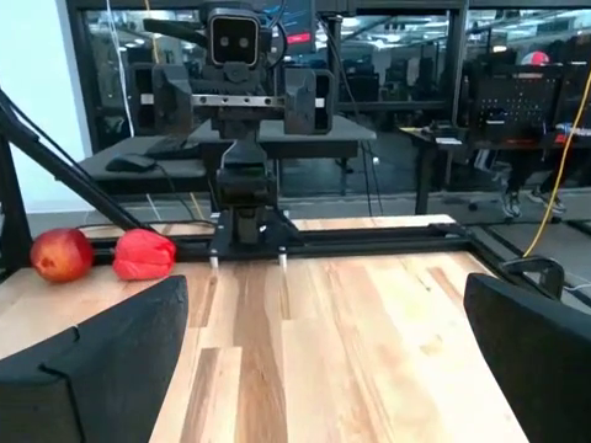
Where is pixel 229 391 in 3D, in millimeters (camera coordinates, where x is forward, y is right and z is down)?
(372, -62, 160)

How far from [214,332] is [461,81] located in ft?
11.965

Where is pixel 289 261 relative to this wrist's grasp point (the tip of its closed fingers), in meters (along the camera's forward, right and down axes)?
(0.523, -0.019, 0.045)

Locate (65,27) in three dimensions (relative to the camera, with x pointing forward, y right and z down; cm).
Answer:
(302.3, -176.1, -148.6)

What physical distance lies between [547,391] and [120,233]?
74.6 cm

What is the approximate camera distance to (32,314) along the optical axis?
49.3cm

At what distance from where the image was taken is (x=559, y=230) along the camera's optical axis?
3.024 meters

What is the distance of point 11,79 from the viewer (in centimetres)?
281.4

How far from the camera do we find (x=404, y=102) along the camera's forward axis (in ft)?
11.597

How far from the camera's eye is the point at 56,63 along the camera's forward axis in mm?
3008

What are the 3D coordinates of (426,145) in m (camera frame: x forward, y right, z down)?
(2.413, 0.793, -0.458)

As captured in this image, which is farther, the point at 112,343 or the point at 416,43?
the point at 416,43

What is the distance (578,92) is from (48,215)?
12.036 feet

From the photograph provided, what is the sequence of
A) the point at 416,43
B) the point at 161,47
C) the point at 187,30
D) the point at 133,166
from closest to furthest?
the point at 187,30, the point at 133,166, the point at 161,47, the point at 416,43

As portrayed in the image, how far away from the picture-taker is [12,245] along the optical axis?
0.601 meters

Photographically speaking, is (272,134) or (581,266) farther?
(581,266)

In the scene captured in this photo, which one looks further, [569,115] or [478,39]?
[478,39]

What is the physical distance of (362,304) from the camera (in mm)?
514

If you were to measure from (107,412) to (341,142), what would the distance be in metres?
0.959

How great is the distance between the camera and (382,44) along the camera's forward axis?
3.453 metres

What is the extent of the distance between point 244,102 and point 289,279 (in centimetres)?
28.6

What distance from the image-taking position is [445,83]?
3528 mm

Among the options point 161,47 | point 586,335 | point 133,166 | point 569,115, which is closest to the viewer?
point 586,335

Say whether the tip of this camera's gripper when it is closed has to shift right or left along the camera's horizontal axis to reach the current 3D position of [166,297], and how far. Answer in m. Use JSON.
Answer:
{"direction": "left", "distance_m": 0.040}

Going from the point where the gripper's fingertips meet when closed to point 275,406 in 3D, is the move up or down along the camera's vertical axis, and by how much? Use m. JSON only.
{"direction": "down", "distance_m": 0.147}

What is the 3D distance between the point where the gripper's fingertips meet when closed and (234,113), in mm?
297

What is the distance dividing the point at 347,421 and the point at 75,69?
11.850ft
